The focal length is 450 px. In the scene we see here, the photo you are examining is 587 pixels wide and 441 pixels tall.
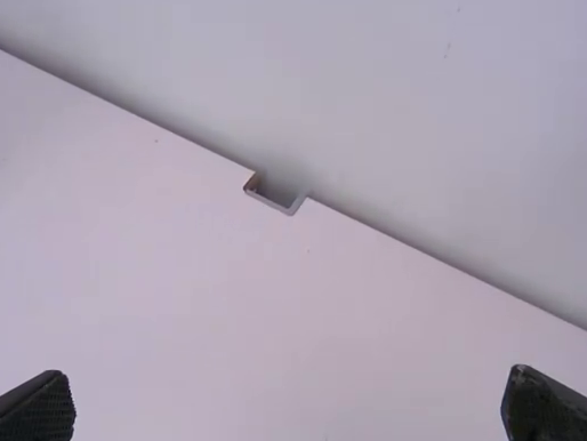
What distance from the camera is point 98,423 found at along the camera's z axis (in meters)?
0.346

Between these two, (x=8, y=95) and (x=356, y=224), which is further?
(x=8, y=95)

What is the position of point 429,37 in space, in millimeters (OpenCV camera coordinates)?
(97, -130, 321)

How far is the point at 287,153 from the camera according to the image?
488mm

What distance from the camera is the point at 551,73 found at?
0.297 meters

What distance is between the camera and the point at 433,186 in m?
0.416

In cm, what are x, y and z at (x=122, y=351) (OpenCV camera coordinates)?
(-14.7, 11.3, 38.0)

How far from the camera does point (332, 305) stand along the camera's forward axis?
1.370 ft

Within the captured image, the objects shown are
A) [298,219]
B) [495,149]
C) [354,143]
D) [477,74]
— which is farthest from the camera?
[298,219]

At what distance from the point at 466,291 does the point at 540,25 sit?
9.64 inches

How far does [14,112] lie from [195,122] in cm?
22.4

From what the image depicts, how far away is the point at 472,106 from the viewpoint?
0.343 m

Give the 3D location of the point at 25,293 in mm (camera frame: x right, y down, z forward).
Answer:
(-247, 67, 403)

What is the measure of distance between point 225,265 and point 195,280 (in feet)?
0.104

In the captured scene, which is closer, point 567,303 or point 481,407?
point 481,407

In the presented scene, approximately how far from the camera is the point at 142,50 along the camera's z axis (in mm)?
492

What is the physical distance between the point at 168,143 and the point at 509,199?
36.5cm

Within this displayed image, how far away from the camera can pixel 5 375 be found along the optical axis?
361 mm

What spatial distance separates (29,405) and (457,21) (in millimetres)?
322

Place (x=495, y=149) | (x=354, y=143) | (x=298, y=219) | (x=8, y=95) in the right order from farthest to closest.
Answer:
(x=8, y=95), (x=298, y=219), (x=354, y=143), (x=495, y=149)

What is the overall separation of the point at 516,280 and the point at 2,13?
69.9cm

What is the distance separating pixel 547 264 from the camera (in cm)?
40.9

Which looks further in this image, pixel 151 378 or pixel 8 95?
pixel 8 95
